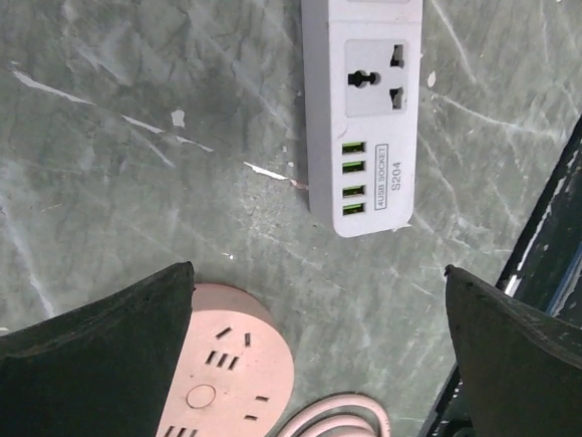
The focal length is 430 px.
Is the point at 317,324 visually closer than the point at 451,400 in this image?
Yes

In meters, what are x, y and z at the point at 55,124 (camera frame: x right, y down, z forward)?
(-0.098, -0.040, 0.193)

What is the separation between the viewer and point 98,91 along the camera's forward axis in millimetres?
194

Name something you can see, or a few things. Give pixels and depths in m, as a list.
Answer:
- table (318, 274): 0.261 m
- round pink socket hub (223, 380): 0.226 m

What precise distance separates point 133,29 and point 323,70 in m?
0.08

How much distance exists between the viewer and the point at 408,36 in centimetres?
20.0

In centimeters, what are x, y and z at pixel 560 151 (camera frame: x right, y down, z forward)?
(19.8, -5.0, 29.9)

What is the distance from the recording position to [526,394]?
0.266 feet

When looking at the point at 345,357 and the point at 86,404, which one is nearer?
the point at 86,404

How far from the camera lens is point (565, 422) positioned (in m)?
0.07

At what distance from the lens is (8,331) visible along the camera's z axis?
21.2 cm

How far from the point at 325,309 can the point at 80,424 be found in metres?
0.19

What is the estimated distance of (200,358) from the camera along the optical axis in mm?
217

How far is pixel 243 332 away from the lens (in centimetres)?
22.1

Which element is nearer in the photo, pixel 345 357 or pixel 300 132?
pixel 300 132

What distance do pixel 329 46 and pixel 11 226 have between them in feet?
0.52

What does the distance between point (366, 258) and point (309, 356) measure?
73 mm

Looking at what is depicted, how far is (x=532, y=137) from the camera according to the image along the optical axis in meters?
0.29
